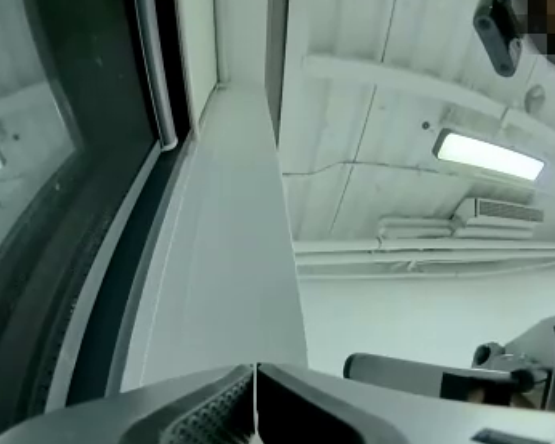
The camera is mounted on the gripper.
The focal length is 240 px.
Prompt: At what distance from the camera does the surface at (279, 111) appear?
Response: 4.4 feet

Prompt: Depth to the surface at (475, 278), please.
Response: 8.0 feet

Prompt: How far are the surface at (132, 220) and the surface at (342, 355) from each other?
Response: 7.2 feet

